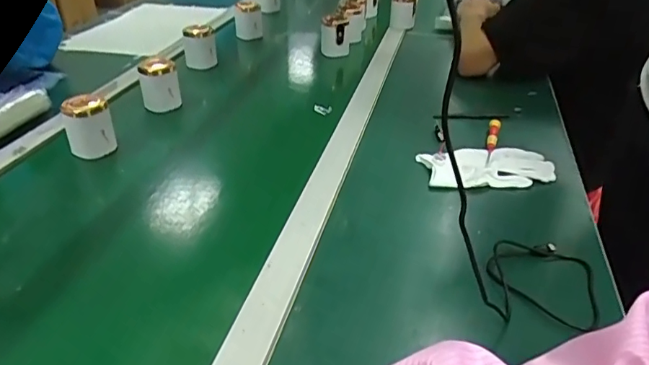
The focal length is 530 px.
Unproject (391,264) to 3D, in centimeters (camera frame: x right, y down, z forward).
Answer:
(7.0, 8.7, 55.5)

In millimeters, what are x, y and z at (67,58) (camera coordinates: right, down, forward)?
(-534, -257, 1091)

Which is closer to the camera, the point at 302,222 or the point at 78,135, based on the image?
the point at 302,222

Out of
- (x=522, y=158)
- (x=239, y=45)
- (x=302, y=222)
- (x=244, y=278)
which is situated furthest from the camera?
(x=239, y=45)

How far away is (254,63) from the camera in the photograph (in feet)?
3.892

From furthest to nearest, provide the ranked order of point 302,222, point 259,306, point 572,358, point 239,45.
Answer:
1. point 239,45
2. point 302,222
3. point 259,306
4. point 572,358

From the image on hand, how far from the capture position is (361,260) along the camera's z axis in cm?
54.8

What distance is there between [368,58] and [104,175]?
0.545m

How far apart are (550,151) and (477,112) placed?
167 millimetres

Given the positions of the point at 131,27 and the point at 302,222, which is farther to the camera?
the point at 131,27

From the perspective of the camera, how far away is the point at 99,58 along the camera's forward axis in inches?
42.49

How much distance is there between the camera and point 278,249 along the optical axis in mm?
547

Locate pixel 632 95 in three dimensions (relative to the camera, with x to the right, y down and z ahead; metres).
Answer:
(0.510, -0.144, 0.871)

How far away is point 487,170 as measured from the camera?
65.9cm

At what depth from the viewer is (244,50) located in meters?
1.170

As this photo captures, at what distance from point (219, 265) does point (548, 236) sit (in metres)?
0.657

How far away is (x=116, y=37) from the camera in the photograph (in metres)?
1.152

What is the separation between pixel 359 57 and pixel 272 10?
369 millimetres

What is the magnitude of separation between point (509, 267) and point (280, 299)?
22.9 cm

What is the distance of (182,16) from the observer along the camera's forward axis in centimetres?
125.5

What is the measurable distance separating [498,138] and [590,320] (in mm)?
360

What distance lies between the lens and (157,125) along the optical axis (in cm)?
85.4

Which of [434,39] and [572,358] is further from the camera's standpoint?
[434,39]
